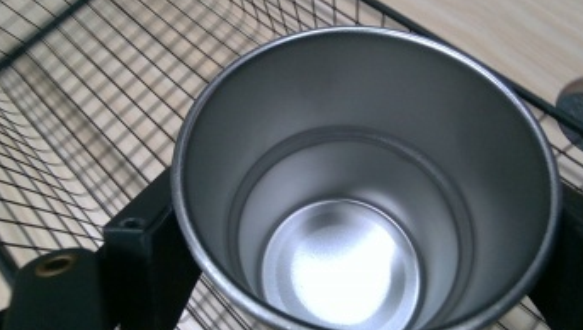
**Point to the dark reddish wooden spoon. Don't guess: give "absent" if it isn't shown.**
absent

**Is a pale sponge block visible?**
no

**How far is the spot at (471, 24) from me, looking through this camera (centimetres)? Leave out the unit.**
20.9

